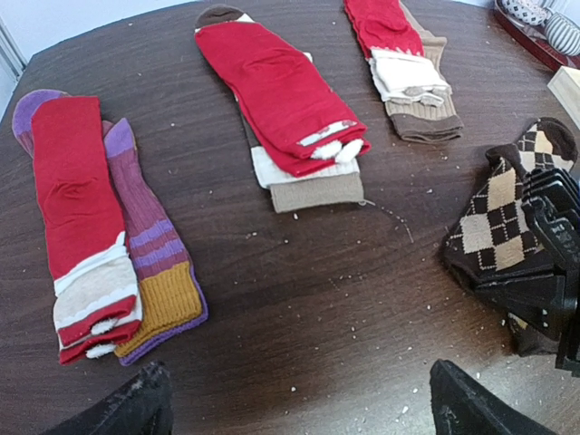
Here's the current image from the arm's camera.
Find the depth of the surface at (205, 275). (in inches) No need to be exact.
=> 8 inches
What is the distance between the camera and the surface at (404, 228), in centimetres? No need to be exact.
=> 24 centimetres
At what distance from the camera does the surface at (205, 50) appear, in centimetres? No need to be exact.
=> 29 centimetres
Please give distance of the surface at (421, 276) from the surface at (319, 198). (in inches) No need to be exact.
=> 4 inches
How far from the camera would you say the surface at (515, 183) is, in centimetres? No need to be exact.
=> 24 centimetres
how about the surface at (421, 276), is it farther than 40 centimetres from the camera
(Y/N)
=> N
